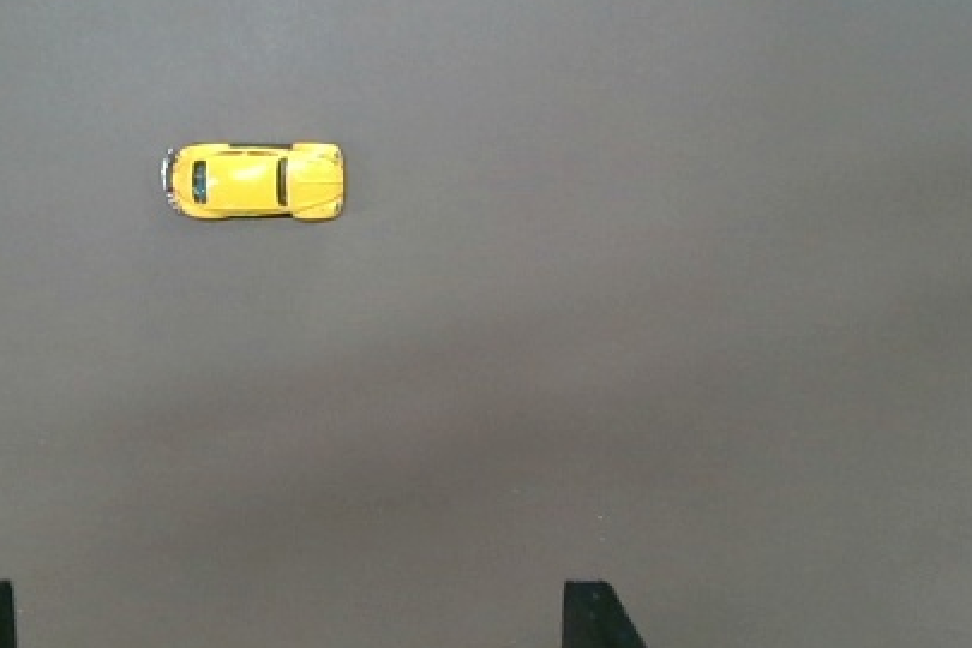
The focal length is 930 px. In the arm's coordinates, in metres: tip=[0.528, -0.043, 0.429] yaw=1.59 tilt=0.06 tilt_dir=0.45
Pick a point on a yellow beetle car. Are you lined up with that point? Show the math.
Yellow beetle car: at (212, 178)
Where the gripper would land: (319, 251)
Offset right in the picture ~ -0.063 m
Offset up in the picture ~ 0.050 m
Picture right, in the arm's axes = (cos(yaw), sin(yaw)) = (cos(1.59), sin(1.59)) = (-0.019, 1.000)
Picture up, in the arm's axes = (-sin(yaw), cos(yaw)) = (-1.000, -0.019)
Move = offset right * picture right + offset up * picture up = -0.063 * (-0.019, 1.000) + 0.050 * (-1.000, -0.019) = (-0.049, -0.064) m
New position = tip + move = (0.528, -0.043) + (-0.049, -0.064) = (0.479, -0.107) m
Distance to move = sqrt((-0.049)**2 + (-0.064)**2) = 0.081 m
Lined up (within 0.02 m)? 0.081 >= 0.02, so no
